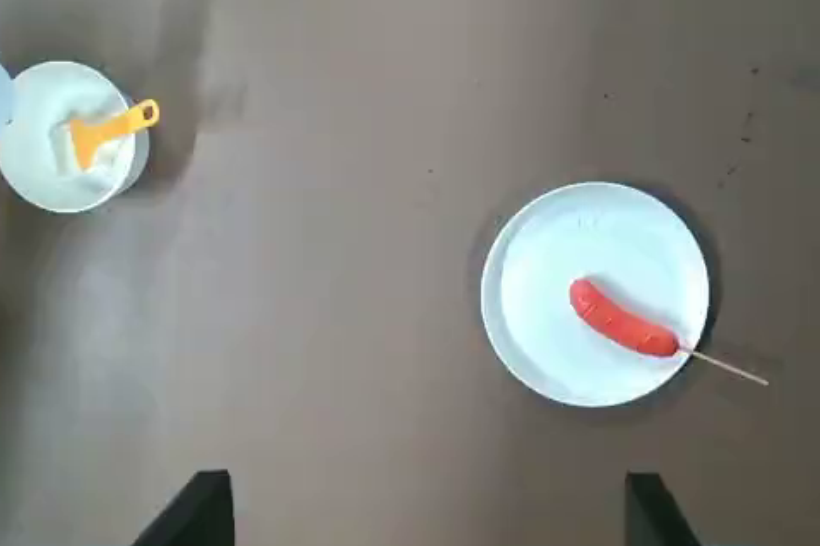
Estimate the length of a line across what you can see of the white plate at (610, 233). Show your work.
Real size ≈ 18.4 cm
Edge pixels: (481, 294), (707, 294)
Size in the image = 707 - 481 = 226 px
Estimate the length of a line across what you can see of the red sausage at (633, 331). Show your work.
Real size ≈ 9.4 cm
Edge pixels: (570, 292), (672, 355)
Size in the image = √((672 - 570)² + (355 - 292)²) = 120 px
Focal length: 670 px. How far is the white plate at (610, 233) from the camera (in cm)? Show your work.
Distance = focal length · real size / size in the image = 670 · 18.4 / 226 = 54.5 cm
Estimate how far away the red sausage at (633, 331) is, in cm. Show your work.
Distance = focal length · real size / size in the image = 670 · 9.4 / 120 = 52.5 cm
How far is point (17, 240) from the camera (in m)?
0.574
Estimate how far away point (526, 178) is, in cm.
54.8
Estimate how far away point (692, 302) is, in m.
0.542
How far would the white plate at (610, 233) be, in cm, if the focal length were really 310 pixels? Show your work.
Distance = focal length · real size / size in the image = 310 · 18.4 / 226 = 25.2 cm
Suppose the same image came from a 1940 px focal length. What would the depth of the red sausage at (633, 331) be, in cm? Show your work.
Distance = focal length · real size / size in the image = 1940 · 9.4 / 120 = 152.0 cm
